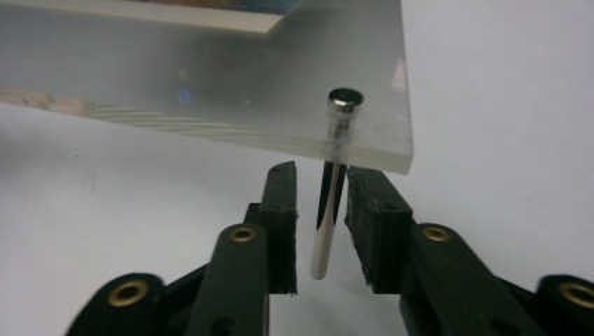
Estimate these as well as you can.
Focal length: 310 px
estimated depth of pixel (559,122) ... 157 mm
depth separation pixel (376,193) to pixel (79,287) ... 61 mm
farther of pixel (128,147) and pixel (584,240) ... pixel (128,147)
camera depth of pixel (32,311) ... 135 mm
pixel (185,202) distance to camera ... 160 mm
